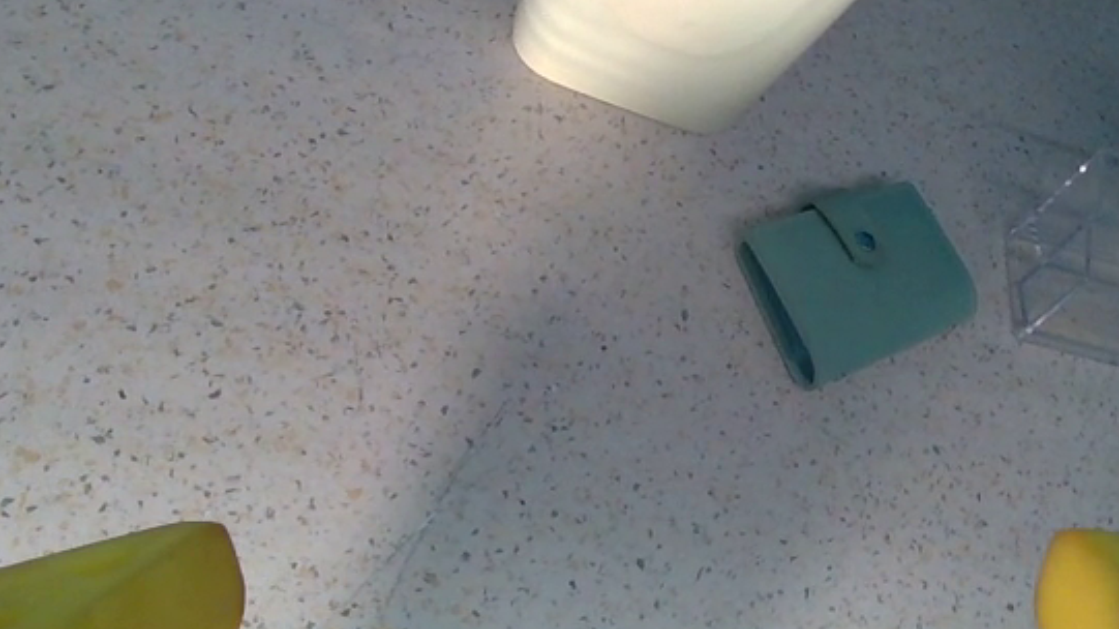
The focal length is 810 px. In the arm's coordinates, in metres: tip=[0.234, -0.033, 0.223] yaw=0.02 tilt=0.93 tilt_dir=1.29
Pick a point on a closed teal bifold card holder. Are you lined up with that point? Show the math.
Closed teal bifold card holder: pixel (857, 282)
Where the gripper would land if lowered straight down: (415, 596)
Error right in the picture ≈ 0.180 m
Error up in the picture ≈ 0.133 m
Picture right, in the arm's axes = (cos(yaw), sin(yaw)) = (cos(0.02), sin(0.02)) = (1.000, 0.020)
Picture up, in the arm's axes = (-sin(yaw), cos(yaw)) = (-0.020, 1.000)
Move = error right · picture right + error up · picture up = 0.180 · (1.000, 0.020) + 0.133 · (-0.020, 1.000) = (0.177, 0.137) m
Goal = tip + move = (0.234, -0.033) + (0.177, 0.137) = (0.411, 0.104) m
Distance to move = √(0.177² + 0.137²) = 0.224 m
Lined up (within 0.02 m)? 0.224 ≥ 0.02, so no
